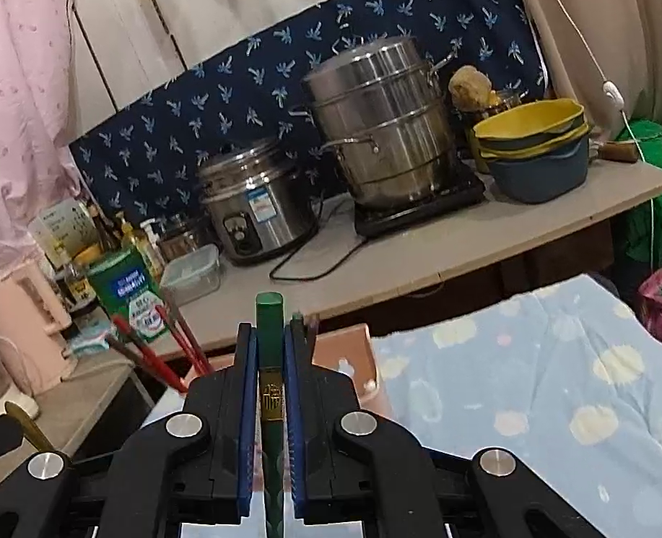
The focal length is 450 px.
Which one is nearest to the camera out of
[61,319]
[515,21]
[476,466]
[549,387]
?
[476,466]

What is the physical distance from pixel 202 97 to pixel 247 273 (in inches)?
21.17

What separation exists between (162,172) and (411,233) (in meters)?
0.815

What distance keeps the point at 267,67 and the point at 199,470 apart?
3.939ft

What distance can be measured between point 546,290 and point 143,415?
0.778m

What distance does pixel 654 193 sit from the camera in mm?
624

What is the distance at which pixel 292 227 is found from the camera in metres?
1.042

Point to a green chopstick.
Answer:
[273,463]

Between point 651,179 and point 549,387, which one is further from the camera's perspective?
point 651,179

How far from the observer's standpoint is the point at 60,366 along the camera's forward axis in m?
0.763

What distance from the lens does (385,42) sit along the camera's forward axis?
30.93 inches

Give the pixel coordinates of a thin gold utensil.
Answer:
(24, 425)

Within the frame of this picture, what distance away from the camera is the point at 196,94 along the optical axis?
1.155m

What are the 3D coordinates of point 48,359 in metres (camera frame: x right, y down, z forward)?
(-0.545, 0.193, 0.742)

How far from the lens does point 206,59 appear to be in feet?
3.641

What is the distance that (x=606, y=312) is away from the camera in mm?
483

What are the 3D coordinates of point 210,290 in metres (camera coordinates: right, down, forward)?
(-0.273, 0.052, 0.995)

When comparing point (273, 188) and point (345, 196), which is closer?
point (273, 188)

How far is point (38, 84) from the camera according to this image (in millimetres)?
1057
